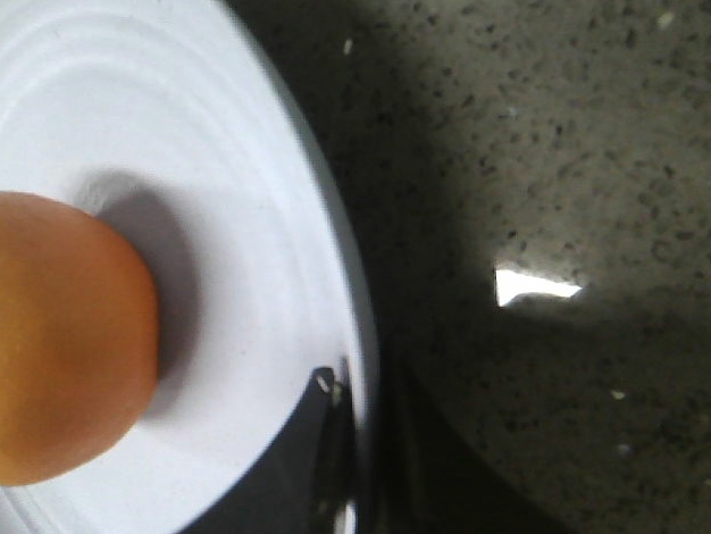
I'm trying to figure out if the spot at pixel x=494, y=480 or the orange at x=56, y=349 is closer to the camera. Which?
The spot at pixel x=494, y=480 is closest.

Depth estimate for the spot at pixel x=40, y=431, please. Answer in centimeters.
I'd estimate 12.2 cm.

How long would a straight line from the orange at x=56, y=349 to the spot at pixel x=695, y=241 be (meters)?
Just about 0.130 m.

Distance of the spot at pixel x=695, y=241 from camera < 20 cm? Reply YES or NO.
YES

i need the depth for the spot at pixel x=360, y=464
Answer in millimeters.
Maybe 96 mm.

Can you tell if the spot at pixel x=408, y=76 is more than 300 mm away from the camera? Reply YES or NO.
NO

